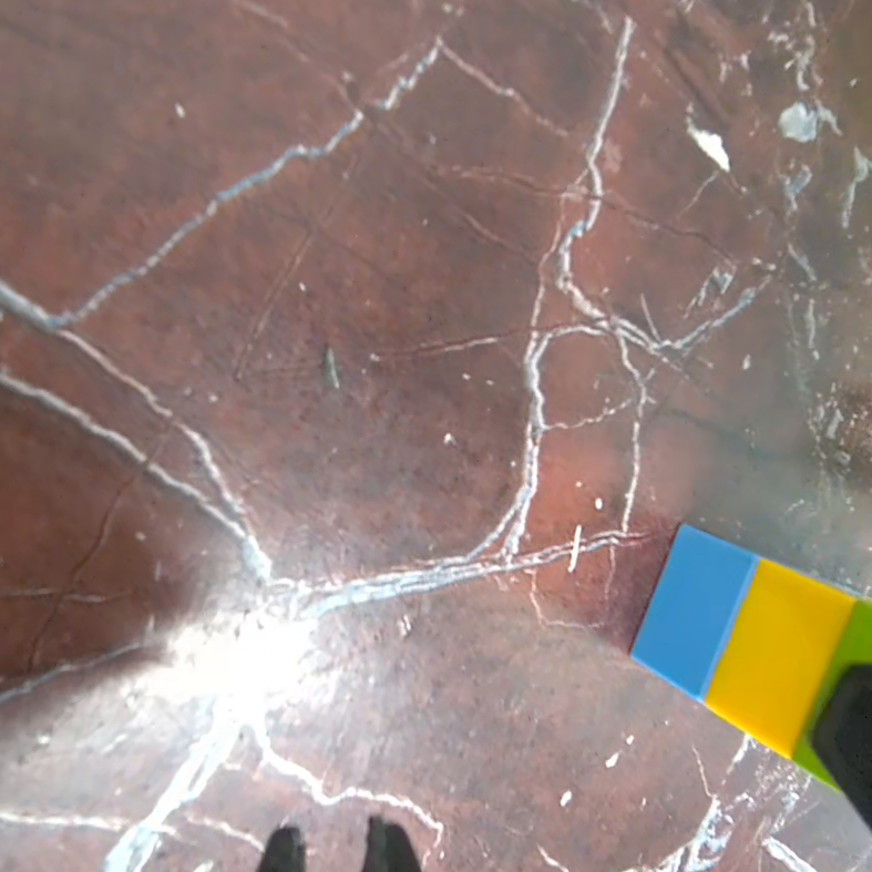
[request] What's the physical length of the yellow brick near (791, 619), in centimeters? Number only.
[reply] 3.2
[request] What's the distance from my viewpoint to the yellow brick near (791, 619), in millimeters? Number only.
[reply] 150
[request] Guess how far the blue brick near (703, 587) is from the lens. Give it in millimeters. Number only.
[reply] 163
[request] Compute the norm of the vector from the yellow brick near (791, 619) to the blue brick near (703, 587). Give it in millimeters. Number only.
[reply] 18
